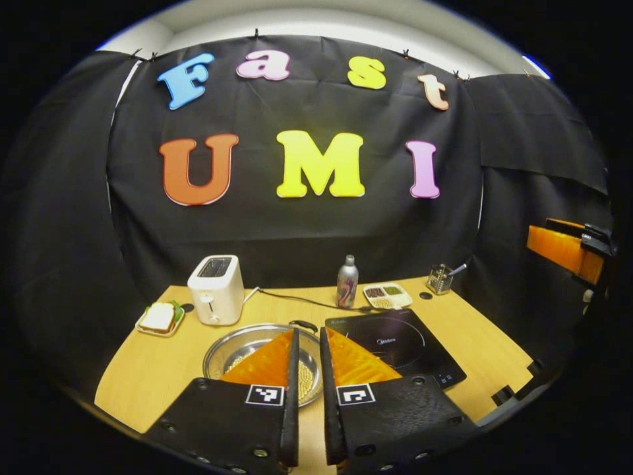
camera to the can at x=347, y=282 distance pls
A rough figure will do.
23in
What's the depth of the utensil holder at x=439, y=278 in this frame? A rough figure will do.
26in
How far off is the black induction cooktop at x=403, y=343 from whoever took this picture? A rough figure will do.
15in
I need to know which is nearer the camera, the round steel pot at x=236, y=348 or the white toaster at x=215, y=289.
the round steel pot
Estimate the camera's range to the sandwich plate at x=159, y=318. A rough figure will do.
17in
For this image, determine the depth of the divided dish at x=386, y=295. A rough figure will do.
25in
